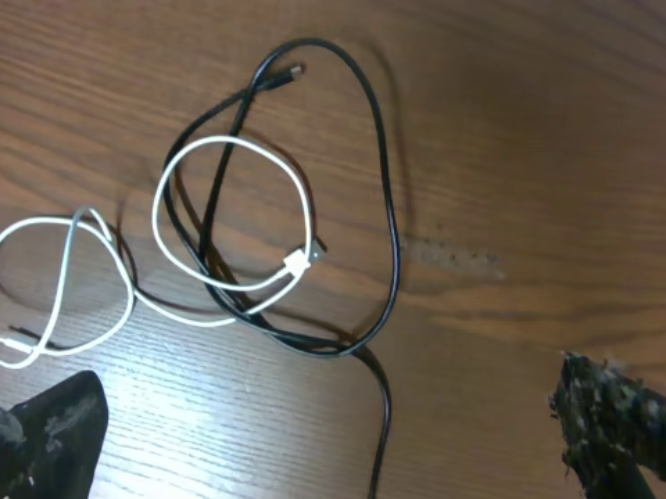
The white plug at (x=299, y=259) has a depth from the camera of 30.2 cm.
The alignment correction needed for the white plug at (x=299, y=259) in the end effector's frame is 1.4 cm to the left and 6.2 cm down.
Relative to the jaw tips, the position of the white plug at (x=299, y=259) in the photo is higher.
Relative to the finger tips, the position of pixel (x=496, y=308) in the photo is higher.
